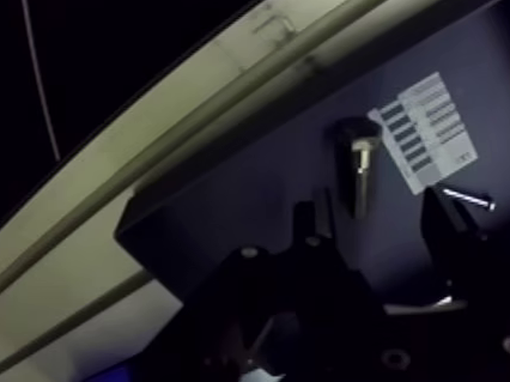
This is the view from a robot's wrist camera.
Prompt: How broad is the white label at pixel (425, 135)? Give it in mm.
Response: I'd put it at 36 millimetres.

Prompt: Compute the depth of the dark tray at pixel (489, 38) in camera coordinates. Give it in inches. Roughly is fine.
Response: Roughly 7 inches from the viewpoint.

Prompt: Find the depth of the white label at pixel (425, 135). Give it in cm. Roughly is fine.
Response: The camera is 20 centimetres from the white label at pixel (425, 135).

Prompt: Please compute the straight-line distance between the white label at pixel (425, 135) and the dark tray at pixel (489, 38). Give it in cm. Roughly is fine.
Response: Around 5 centimetres, point to point.

